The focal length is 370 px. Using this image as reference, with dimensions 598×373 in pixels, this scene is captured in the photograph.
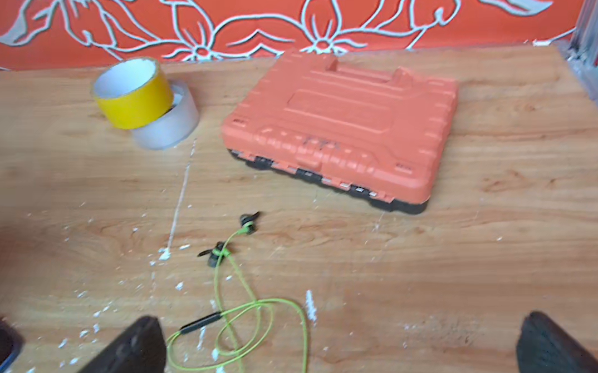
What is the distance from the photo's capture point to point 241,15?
646 mm

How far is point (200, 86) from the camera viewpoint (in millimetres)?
655

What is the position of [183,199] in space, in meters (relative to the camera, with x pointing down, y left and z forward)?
(0.011, 0.141, 0.498)

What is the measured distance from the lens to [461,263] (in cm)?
37.5

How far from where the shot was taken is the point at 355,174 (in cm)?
40.6

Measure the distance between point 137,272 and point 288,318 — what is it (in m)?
0.178

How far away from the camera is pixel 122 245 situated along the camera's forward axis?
1.541 feet

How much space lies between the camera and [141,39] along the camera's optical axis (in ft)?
2.314

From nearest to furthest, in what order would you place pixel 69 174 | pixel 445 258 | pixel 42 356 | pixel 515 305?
1. pixel 515 305
2. pixel 445 258
3. pixel 42 356
4. pixel 69 174

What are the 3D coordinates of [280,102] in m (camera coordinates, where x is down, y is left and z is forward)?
(-0.107, 0.022, 0.494)

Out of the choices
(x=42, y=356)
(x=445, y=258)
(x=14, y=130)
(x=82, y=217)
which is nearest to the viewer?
(x=445, y=258)

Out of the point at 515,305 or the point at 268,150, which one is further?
the point at 268,150

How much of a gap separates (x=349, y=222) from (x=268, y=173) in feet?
0.425

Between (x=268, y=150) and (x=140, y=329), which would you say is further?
(x=268, y=150)

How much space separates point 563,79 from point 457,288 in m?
0.381

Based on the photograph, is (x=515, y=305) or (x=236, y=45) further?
(x=236, y=45)

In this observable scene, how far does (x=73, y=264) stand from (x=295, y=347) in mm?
275

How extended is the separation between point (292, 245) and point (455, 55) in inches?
16.58

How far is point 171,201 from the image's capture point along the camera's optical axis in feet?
1.641

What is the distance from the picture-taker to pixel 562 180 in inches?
16.12

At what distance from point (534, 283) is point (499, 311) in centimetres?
4.6

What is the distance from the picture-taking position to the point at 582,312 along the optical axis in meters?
0.326

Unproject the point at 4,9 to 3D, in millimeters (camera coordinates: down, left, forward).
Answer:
(-302, 524, 699)
